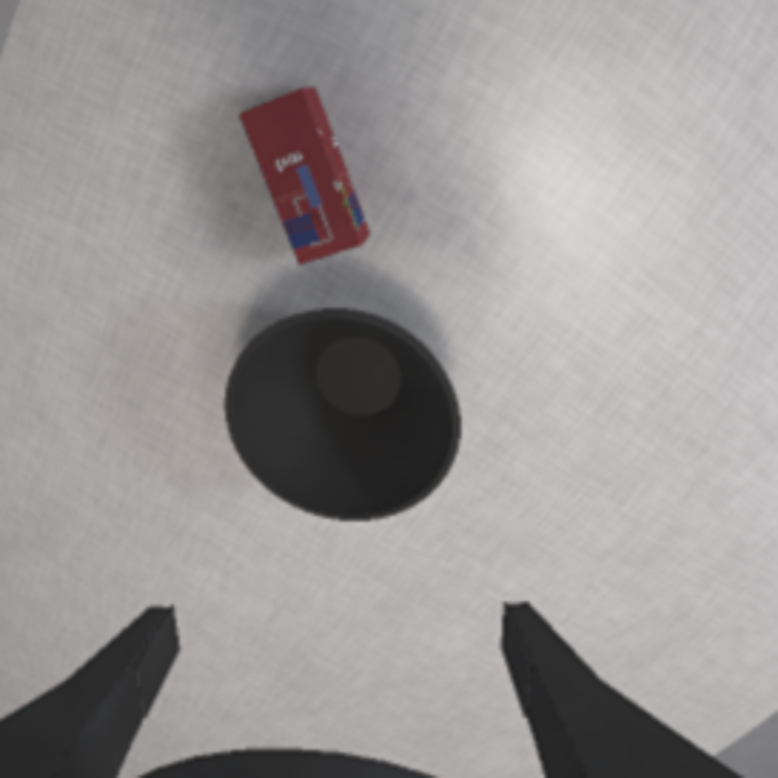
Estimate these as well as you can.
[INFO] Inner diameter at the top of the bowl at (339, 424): 10.1 centimetres
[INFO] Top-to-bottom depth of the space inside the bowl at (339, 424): 5.0 centimetres
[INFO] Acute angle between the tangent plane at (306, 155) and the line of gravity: 90°
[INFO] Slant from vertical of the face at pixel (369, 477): 29°
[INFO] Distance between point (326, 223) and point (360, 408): 10.5 centimetres
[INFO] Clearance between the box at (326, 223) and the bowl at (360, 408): 2.3 centimetres
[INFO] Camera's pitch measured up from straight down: 27°
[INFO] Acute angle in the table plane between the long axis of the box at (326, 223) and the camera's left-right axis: 71°
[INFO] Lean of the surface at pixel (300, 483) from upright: 23°
